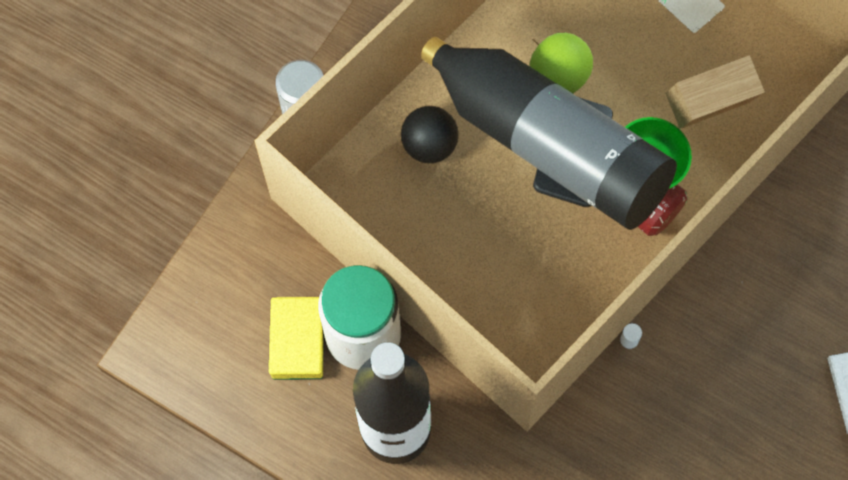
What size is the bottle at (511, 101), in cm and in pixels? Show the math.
Real span ≈ 31.6 cm
Edges: (426, 44), (660, 200)
Span in pixels = √((660 - 426)² + (200 - 44)²) = 281 px
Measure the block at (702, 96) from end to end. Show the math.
Real span ≈ 9.8 cm
Edges: (671, 108), (757, 76)
Span in pixels = √((757 - 671)² + (108 - 76)²) = 92 px
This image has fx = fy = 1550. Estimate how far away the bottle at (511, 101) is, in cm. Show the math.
Depth = focal length · real span / span in pixels = 1550 · 31.6 / 281 = 174.3 cm
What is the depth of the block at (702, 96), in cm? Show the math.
Depth = focal length · real span / span in pixels = 1550 · 9.8 / 92 = 165.1 cm
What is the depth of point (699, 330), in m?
1.737
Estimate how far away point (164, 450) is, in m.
2.406
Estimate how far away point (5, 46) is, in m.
2.640
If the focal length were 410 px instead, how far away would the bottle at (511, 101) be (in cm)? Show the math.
Depth = focal length · real span / span in pixels = 410 · 31.6 / 281 = 46.1 cm
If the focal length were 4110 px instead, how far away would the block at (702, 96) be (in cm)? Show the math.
Depth = focal length · real span / span in pixels = 4110 · 9.8 / 92 = 437.8 cm
